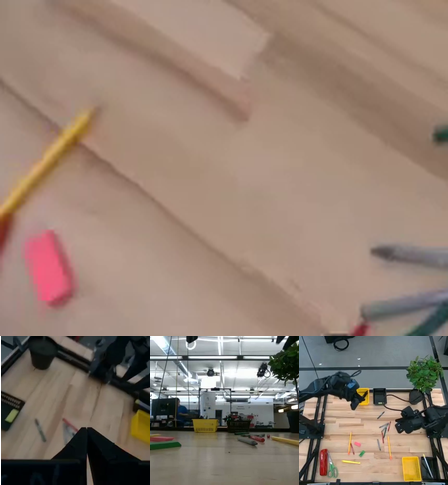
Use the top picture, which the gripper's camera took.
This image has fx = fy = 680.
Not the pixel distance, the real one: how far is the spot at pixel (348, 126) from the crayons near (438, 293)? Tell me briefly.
My estimate is 121 millimeters.
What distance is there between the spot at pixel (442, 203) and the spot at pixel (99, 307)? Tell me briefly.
I get 221 millimeters.
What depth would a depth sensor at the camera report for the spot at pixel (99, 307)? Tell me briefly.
About 440 millimeters.
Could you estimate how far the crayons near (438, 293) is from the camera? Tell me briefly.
Looks like 354 millimeters.
